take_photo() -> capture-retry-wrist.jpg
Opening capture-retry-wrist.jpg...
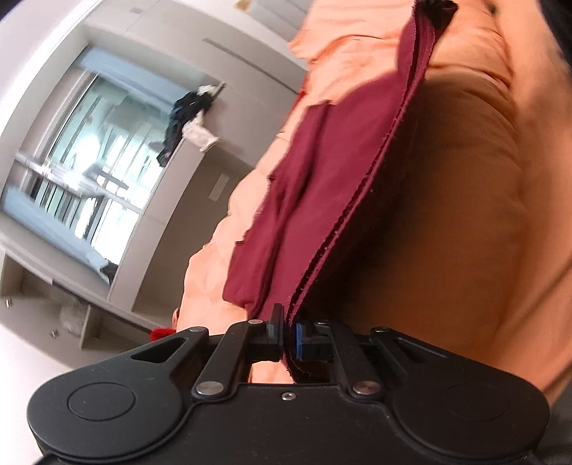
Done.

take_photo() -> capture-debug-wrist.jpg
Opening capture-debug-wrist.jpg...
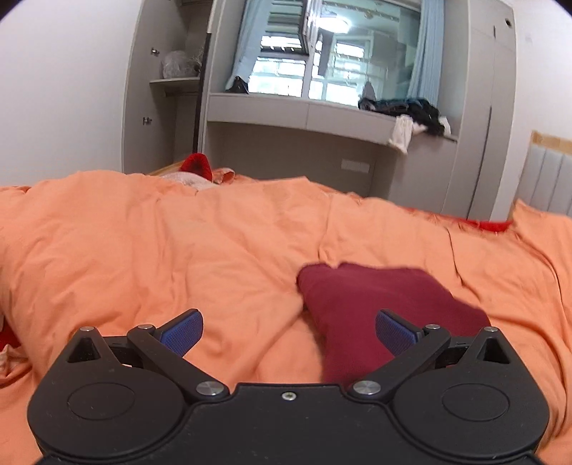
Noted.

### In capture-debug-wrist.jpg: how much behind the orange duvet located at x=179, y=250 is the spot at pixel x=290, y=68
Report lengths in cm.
~169 cm

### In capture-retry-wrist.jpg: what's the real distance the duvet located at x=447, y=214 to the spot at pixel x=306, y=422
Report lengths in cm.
~17 cm

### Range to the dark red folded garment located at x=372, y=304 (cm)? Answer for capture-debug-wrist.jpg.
~30 cm

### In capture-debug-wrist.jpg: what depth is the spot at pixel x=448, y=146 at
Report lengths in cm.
~163 cm

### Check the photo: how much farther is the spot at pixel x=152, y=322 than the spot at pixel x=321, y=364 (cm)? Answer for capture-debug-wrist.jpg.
~5 cm

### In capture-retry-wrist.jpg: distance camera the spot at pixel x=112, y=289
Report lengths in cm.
~159 cm

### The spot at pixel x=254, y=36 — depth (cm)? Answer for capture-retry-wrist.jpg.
~174 cm

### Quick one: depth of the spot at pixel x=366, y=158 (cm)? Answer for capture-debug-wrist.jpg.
~224 cm

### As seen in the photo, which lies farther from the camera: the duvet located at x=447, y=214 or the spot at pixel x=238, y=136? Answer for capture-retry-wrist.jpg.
the spot at pixel x=238, y=136

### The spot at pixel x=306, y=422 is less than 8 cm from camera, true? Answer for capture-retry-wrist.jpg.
yes

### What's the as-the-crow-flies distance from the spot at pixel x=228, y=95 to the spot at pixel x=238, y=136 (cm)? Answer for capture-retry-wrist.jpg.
~35 cm

